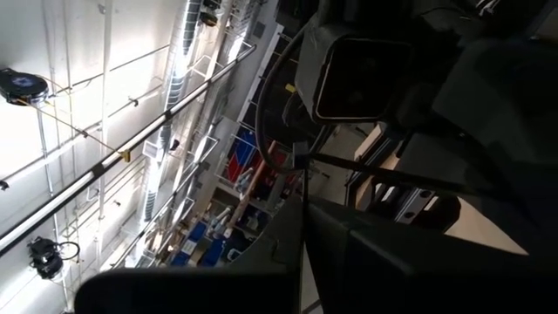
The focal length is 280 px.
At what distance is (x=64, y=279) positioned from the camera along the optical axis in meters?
4.013

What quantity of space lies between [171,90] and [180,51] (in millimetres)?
554

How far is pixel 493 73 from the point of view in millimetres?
99

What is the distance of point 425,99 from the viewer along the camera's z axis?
0.130m

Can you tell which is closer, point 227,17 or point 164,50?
point 164,50

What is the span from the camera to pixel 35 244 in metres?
3.292

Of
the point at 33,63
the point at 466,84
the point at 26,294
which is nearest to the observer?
the point at 466,84

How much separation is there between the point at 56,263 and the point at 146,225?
1.437 m

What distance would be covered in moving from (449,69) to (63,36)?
130.48 inches

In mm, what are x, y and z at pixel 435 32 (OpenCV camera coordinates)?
(72, -59, 130)

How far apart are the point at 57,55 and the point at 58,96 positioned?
41.4 cm

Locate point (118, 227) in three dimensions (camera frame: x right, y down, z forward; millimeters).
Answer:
(-2753, 1145, 4741)

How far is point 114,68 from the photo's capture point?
10.667ft

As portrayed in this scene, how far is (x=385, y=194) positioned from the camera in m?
0.181

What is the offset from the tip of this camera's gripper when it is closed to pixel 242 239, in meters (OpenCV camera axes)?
(-0.518, 1.050, 3.669)

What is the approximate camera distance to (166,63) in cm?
403.0

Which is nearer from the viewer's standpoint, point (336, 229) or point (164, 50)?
point (336, 229)

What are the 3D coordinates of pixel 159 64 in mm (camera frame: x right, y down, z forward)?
(-1730, -1354, 4020)

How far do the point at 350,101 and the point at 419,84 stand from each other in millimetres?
33

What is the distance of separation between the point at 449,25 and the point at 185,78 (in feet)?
14.707

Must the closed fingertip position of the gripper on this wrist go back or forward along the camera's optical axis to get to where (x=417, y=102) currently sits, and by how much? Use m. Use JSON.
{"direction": "forward", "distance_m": 0.023}

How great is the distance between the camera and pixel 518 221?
0.089m

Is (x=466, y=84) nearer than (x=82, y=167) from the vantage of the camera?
Yes

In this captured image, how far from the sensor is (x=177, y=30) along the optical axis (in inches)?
148.57

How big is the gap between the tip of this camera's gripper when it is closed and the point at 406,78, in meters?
0.087

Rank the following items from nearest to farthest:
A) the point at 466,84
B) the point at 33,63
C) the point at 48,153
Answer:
1. the point at 466,84
2. the point at 33,63
3. the point at 48,153

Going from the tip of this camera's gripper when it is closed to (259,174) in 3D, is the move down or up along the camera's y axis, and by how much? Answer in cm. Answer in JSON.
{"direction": "down", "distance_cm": 18.0}
